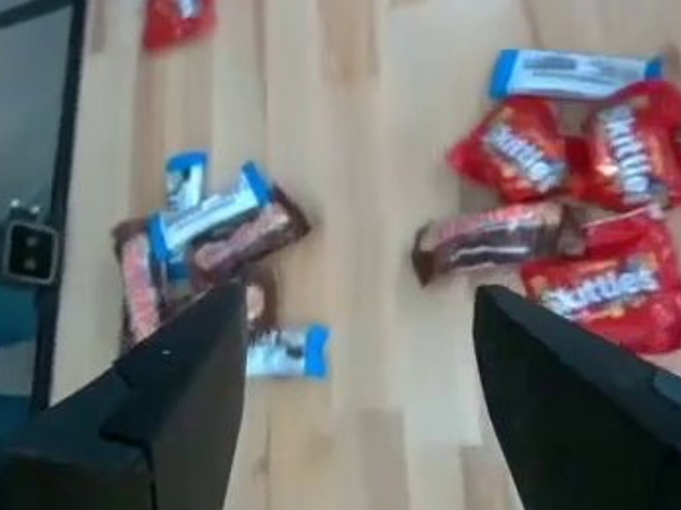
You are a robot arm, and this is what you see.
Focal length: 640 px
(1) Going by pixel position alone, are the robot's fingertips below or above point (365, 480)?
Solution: Above.
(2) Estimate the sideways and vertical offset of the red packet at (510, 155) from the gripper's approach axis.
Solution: Right 0.096 m, then down 0.040 m.
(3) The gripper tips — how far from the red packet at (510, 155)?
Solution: About 0.271 m.
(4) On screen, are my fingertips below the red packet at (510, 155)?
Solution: Yes.
